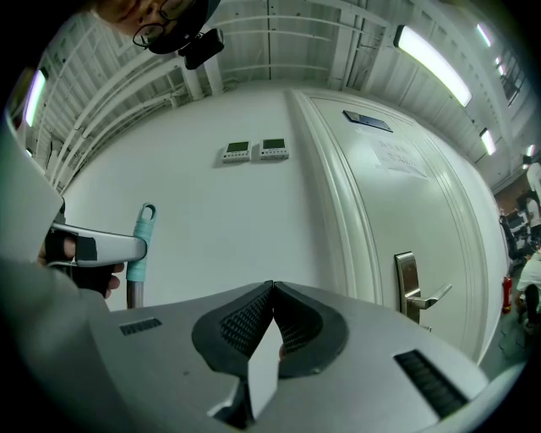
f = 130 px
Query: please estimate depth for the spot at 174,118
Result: ~57.0 centimeters
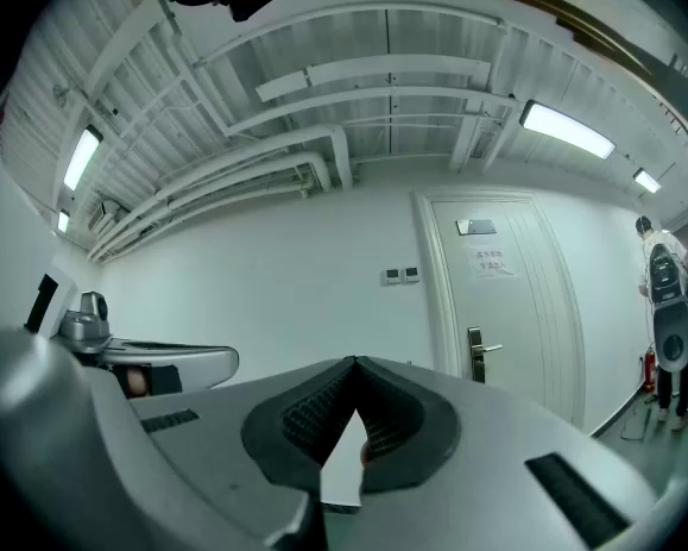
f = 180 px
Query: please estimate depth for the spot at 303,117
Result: ~108.0 centimeters
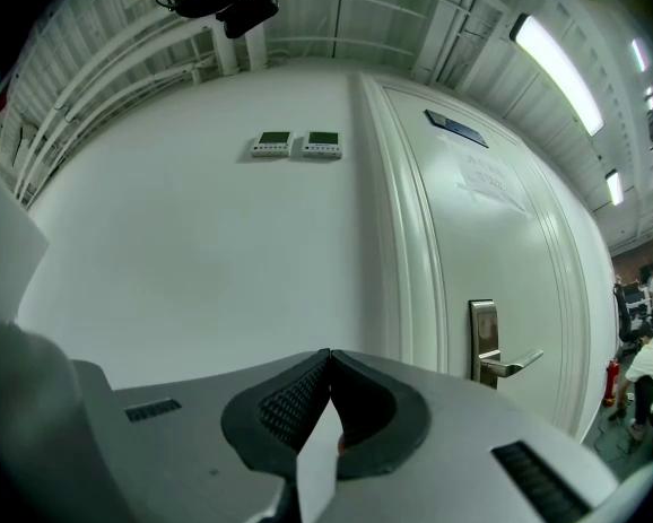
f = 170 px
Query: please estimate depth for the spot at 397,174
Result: ~32.6 centimeters
